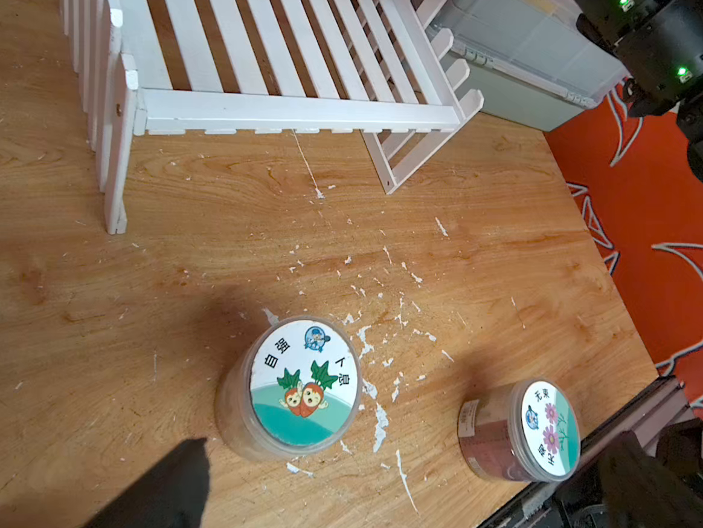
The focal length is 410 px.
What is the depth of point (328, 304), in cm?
39.9
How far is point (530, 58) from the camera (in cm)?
60.9
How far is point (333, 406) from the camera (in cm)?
27.3
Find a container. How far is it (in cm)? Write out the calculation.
Location: (288, 393)
Edge pixels: (246, 352), (339, 439)
Span in pixels = sqrt((339 - 246)**2 + (439 - 352)**2) = 127 px
Actual span ~ 8.1 cm
Distance from the camera = focal length * actual span / span in pixels = 410 * 8.1 / 127 = 26.1 cm
